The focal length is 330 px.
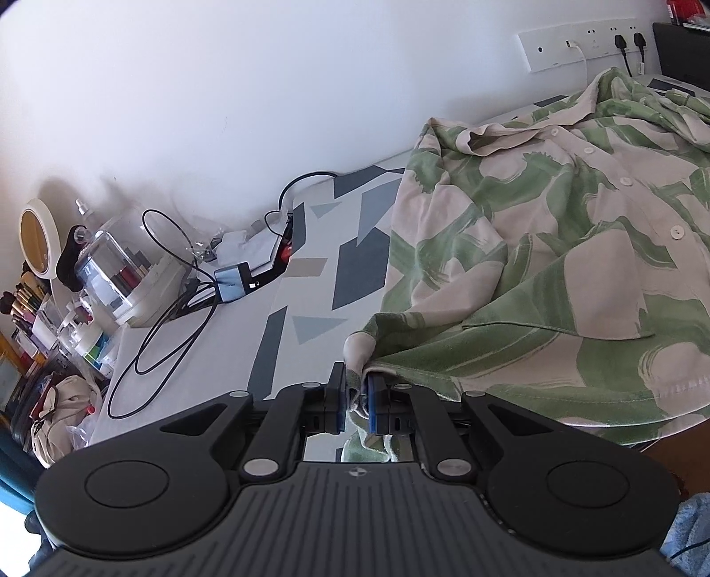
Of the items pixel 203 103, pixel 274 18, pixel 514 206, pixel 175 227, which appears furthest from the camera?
pixel 175 227

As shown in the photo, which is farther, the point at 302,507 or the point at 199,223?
the point at 199,223

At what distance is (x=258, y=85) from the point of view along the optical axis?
1.780 feet

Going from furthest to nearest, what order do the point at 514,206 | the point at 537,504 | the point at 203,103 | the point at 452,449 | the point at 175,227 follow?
the point at 175,227, the point at 203,103, the point at 514,206, the point at 452,449, the point at 537,504

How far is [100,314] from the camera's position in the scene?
2.072ft

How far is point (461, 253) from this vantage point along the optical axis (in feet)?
1.00

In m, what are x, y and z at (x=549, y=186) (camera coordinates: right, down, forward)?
(0.231, -0.126, 0.329)

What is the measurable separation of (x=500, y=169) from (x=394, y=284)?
235 mm

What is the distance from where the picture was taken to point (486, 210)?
1.158ft

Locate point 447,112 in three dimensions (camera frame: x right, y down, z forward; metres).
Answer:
(0.189, -0.371, 0.592)

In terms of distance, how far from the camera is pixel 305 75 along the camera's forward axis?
53.9 centimetres

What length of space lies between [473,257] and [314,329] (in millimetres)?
180

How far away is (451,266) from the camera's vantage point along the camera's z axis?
11.87 inches

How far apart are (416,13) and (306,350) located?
63.6 centimetres

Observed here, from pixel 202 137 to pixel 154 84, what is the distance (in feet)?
0.59

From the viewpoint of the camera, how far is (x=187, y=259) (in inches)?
28.03

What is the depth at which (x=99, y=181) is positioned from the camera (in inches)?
24.23

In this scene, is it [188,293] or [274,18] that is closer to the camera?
[274,18]

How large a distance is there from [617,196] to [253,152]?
0.65m

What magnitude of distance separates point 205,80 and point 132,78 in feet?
0.61

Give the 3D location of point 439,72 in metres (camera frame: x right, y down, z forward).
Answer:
(0.168, -0.441, 0.540)

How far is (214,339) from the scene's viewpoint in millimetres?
419

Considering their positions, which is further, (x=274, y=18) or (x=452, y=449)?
(x=274, y=18)
